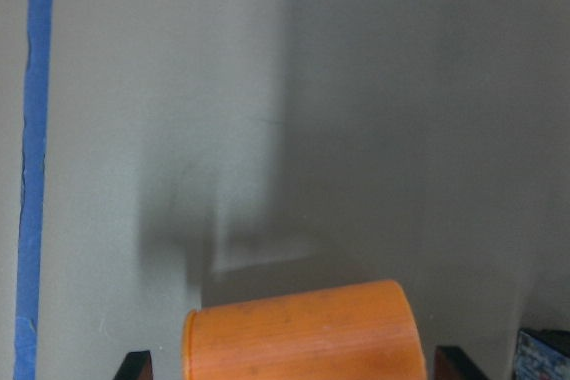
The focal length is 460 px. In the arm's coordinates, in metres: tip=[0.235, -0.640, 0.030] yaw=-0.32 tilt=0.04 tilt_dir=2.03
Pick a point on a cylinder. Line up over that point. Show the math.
Cylinder: pixel (303, 353)
Going straight down, the gripper lands at: (289, 360)
Error right in the image ≈ 0.005 m
Error up in the image ≈ 0.004 m
Image right, in the arm's axes = (cos(yaw), sin(yaw)) = (cos(-0.32), sin(-0.32)) = (0.949, -0.315)
Image up, in the arm's axes = (-sin(yaw), cos(yaw)) = (0.315, 0.949)
Move = error right × image right + error up × image up = 0.005 × (0.949, -0.315) + 0.004 × (0.315, 0.949) = (0.006, 0.002) m
Goal = tip + move = (0.235, -0.640) + (0.006, 0.002) = (0.241, -0.638) m
Distance to move = √(0.006² + 0.002²) = 0.006 m
Already lined up (within 0.02 m)? 0.006 < 0.02, so yes
